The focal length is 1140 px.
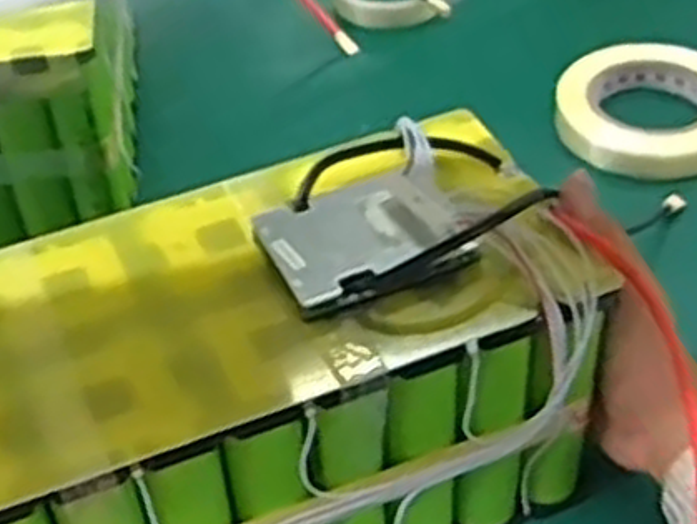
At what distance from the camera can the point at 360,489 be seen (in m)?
0.47

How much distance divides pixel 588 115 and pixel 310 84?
0.22 meters

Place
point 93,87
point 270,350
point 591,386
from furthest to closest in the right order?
point 93,87, point 591,386, point 270,350

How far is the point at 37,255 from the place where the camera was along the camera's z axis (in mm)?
489

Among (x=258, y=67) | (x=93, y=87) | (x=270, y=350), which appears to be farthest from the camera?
(x=258, y=67)

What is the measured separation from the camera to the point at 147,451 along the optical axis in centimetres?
40.7

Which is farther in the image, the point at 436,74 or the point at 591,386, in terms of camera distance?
the point at 436,74

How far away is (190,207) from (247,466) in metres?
0.13

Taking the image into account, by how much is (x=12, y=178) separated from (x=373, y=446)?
0.32m

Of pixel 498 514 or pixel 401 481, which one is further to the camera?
pixel 498 514

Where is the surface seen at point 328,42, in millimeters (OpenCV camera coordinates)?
(-15, -162, 848)

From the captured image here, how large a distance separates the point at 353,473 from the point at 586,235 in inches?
5.39

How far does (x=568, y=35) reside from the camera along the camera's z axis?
2.811 feet

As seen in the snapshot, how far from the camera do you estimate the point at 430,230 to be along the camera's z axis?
46.6 centimetres

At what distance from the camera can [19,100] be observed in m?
0.64

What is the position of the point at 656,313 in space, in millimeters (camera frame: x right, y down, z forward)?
(125, 21, 466)

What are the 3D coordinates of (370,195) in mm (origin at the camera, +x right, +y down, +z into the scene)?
(9, -28, 483)

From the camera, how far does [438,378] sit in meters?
0.46

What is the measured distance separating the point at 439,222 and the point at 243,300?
3.39 inches

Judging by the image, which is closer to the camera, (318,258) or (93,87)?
(318,258)

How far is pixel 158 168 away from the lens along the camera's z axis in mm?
883

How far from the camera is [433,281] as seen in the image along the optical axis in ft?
1.53

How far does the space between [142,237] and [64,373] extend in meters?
0.08
